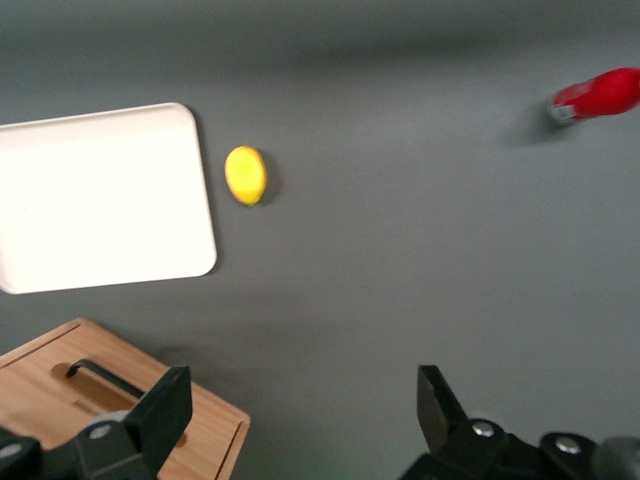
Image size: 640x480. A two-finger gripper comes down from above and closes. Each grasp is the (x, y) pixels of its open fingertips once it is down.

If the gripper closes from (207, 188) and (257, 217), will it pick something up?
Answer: No

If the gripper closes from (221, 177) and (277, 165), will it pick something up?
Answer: Yes

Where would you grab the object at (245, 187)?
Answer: [[223, 161], [272, 192]]

